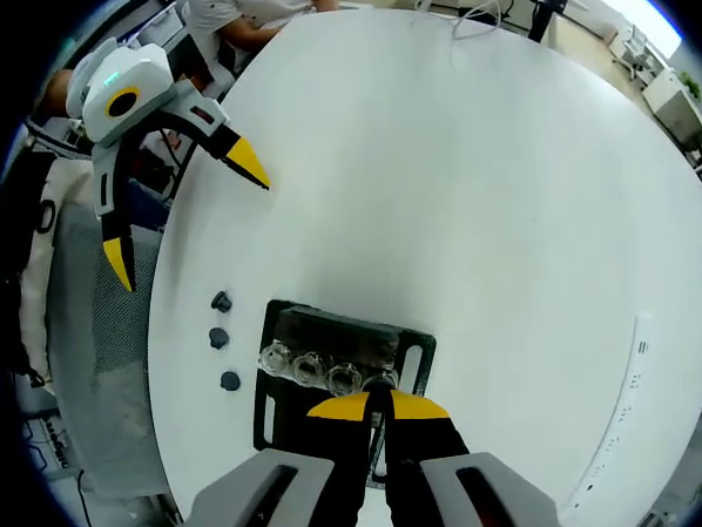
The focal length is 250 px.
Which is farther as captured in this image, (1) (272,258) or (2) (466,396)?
(1) (272,258)

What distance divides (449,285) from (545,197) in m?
0.14

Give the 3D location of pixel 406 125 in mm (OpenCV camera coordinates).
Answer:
(52, -137, 213)

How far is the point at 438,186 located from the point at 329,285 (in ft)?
0.41

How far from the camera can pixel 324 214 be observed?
210 millimetres

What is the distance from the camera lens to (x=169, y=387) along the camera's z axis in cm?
21.3

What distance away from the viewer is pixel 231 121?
256 millimetres

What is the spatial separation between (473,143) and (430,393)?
229 mm

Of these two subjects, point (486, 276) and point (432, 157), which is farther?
point (432, 157)

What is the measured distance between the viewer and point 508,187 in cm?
18.6

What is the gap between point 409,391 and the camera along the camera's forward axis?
171 millimetres

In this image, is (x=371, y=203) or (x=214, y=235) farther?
(x=214, y=235)

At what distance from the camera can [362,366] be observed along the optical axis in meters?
0.14

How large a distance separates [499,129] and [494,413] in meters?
0.27

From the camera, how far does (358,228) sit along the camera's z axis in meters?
0.20

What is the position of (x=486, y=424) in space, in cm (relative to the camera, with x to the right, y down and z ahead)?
(11.3, 13.7, 15.6)

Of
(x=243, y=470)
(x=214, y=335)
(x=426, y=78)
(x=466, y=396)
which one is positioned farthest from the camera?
(x=426, y=78)

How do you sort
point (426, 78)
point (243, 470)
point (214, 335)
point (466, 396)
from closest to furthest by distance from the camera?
point (243, 470) → point (466, 396) → point (214, 335) → point (426, 78)

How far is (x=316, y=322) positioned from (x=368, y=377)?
0.153 feet

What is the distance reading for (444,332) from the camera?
0.582 ft

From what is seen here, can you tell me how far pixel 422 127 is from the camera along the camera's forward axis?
21.0cm

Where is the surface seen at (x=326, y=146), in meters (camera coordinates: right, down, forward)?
(-0.025, -0.114, 0.222)

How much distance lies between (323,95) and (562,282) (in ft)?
1.03
